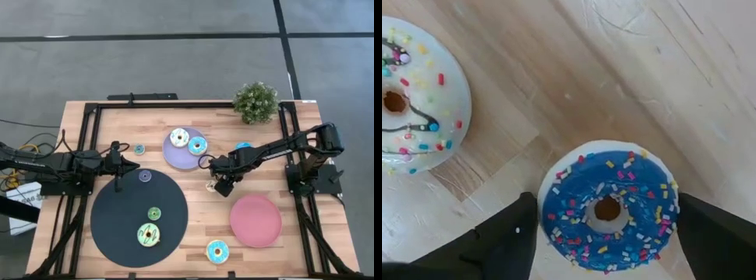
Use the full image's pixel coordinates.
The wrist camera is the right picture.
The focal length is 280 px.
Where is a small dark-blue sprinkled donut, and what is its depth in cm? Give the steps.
Location: (626, 185)
Endpoints: (538, 209), (678, 203)
Size in pixels = sqrt((678 - 538)^2 + (209 - 203)^2) = 140 px
Physical size ≈ 4.2 cm
Distance from the camera = focal length * physical size / size in pixels = 280 * 4.2 / 140 = 8.4 cm
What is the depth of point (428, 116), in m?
0.08
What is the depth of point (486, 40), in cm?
9.1
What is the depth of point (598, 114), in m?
0.10
